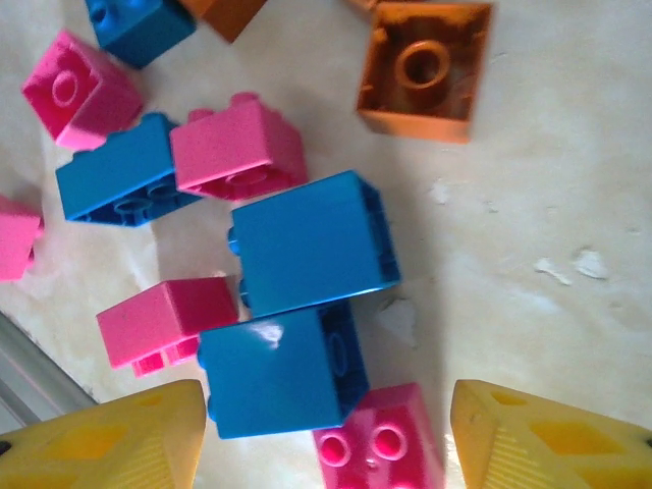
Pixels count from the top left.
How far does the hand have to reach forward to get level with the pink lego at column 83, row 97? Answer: The pink lego at column 83, row 97: 0.091 metres.
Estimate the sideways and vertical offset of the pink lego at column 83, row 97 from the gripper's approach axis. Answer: It's 0.092 metres to the left and 0.059 metres up in the gripper's frame.
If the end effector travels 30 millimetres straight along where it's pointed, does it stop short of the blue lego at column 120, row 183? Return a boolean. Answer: true
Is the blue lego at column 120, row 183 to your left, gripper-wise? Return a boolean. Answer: true
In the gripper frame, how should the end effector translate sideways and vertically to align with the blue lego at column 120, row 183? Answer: To center the blue lego at column 120, row 183 on the tool axis, the gripper moves 0.067 metres to the left and 0.035 metres up.
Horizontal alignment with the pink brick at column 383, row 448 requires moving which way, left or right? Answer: From what I can see, right.
